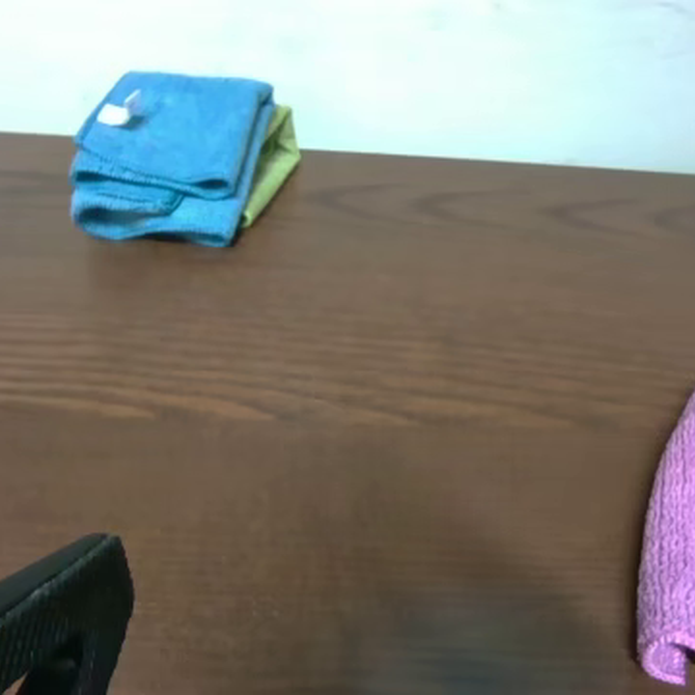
how far is the hand from the cloth @ <165, 166> at the finger tips
(in cm) Answer in JSON.

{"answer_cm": 41.2}

